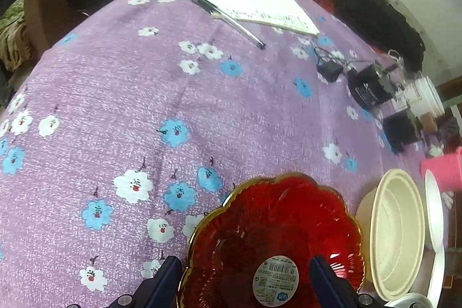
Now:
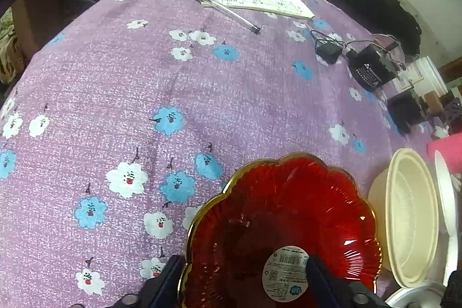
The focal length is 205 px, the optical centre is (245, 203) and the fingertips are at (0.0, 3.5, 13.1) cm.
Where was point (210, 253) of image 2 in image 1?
[208, 259]
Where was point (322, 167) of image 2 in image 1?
[313, 186]
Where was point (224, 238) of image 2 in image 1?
[221, 246]
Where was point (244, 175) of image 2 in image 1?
[242, 191]
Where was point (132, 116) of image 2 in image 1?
[140, 126]
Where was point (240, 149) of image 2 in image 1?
[238, 164]
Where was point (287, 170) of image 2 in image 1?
[282, 188]
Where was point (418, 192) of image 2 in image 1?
[406, 210]
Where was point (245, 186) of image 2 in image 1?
[242, 201]
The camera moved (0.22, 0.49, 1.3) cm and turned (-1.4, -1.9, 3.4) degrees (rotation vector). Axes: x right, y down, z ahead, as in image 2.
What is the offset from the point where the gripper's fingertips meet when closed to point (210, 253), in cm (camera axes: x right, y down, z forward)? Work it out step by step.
Match in image 1: (208, 259)
Lens distortion: small
Corrected for the turn = (208, 259) rotated by (1.4, 1.9, -3.4) degrees = (218, 255)
Parallax in x = 218 − 210 = 8 px, too small to triangulate
Depth by eye ≈ 11.1 cm
Right of the camera = (x − centre x) × depth ÷ focal length = (210 − 245) × 11.1 ÷ 205 = -1.9 cm
Down from the camera = (y − centre y) × depth ÷ focal length = (253 − 203) × 11.1 ÷ 205 = 2.7 cm
From the fingertips = (right, down, depth) − fingertips = (-1.9, 2.7, 11.1) − (0.0, 3.5, 13.1) = (-1.9, -0.8, -2.0) cm
Between the fingers? maybe
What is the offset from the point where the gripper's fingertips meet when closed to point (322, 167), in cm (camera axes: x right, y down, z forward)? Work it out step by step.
Match in image 1: (313, 186)
Lens distortion: small
Corrected for the turn = (313, 186) rotated by (1.4, 1.9, -3.4) degrees = (320, 176)
Parallax in y = 176 − 167 = 9 px, too small to triangulate
Depth by eye ≈ 13.2 cm
Right of the camera ≈ 5.3 cm
Down from the camera ≈ -2.5 cm
From the fingertips = (right, down, depth) − fingertips = (5.3, -2.5, 13.2) − (0.0, 3.5, 13.1) = (5.3, -6.0, 0.1) cm
Between the fingers? no
